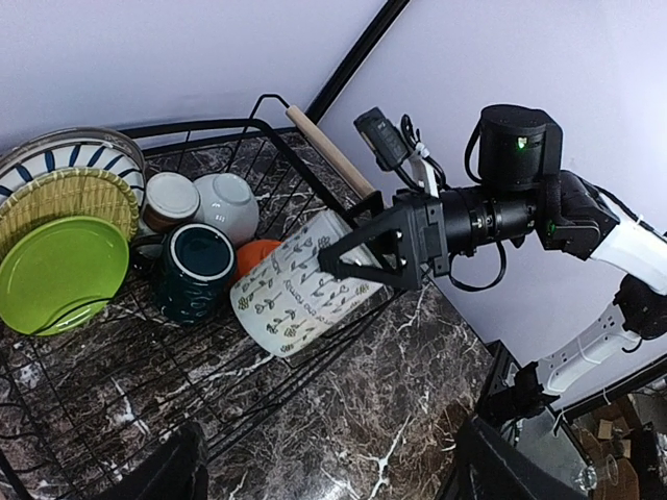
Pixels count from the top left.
which is nearer, the spot at (562, 401) or the spot at (507, 133)
A. the spot at (507, 133)
B. the spot at (562, 401)
Answer: A
For the spot at (442, 329) and the spot at (577, 368), which is farther from the camera?
A. the spot at (442, 329)
B. the spot at (577, 368)
Answer: A
Between the spot at (425, 50) and the spot at (155, 245), what's closest to the camera?
A. the spot at (155, 245)
B. the spot at (425, 50)
Answer: A
the camera and the spot at (421, 480) more than 80 centimeters apart?
A. No
B. Yes
Answer: A
Length of the straight line joining the spot at (577, 368) and the spot at (155, 245)?
A. 32.9 centimeters
B. 117.1 centimeters
C. 220.9 centimeters
D. 62.1 centimeters
Answer: D
Between the spot at (562, 401) and the spot at (442, 329), how far is it?
A. 44.5 centimeters
B. 97.8 centimeters
Answer: A
Judging from the image, how far is the spot at (507, 133) from the spot at (421, 480)?
A. 9.9 centimeters
B. 47.3 centimeters
C. 16.7 centimeters
D. 28.1 centimeters
Answer: B
